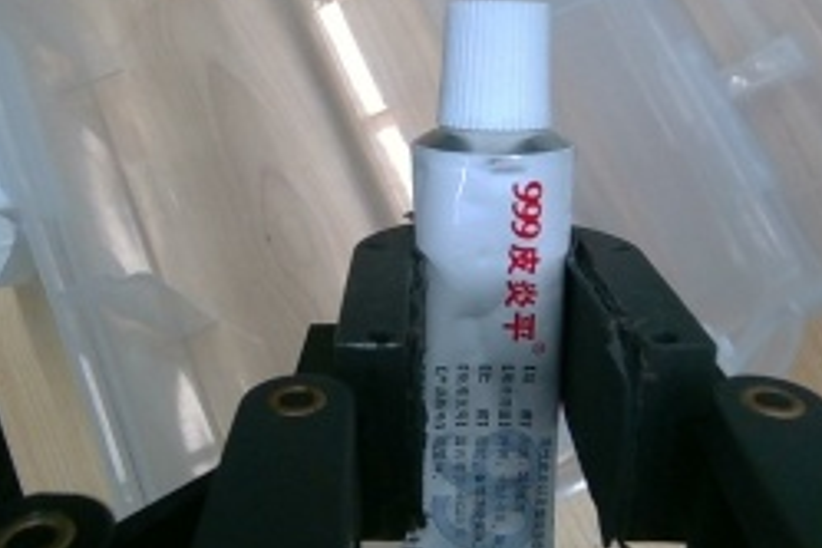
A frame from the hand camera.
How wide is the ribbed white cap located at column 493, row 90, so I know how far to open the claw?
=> 0.013 meters
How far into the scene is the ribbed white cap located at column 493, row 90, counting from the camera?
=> 0.092 meters
